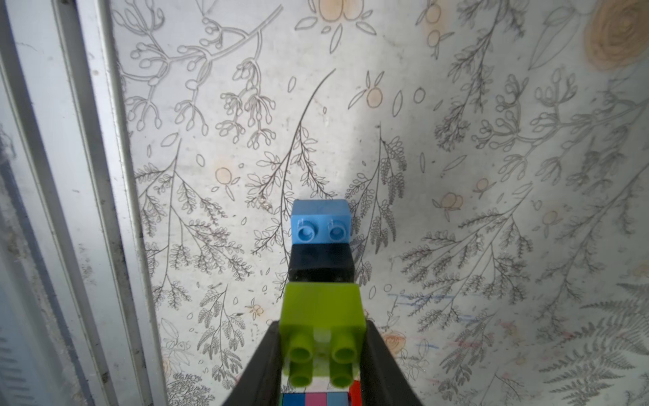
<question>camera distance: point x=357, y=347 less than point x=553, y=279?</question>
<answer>Yes.</answer>
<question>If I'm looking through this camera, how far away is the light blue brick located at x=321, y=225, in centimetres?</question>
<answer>~12.1cm.</answer>
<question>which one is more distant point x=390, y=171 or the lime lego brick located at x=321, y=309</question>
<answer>Point x=390, y=171.</answer>
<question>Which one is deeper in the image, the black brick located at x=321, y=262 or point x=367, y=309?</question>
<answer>Point x=367, y=309.</answer>
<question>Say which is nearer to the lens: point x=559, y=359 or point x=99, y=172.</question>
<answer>Point x=99, y=172.</answer>
